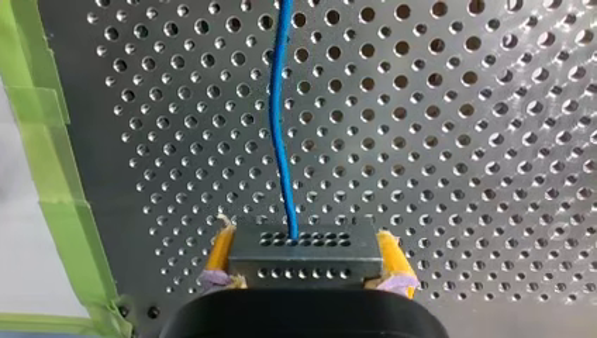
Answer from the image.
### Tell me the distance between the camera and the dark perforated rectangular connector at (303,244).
129 millimeters

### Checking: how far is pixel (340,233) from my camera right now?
132 millimeters

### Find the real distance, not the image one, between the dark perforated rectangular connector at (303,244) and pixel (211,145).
186 millimeters

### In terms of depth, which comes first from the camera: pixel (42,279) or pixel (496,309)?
pixel (496,309)

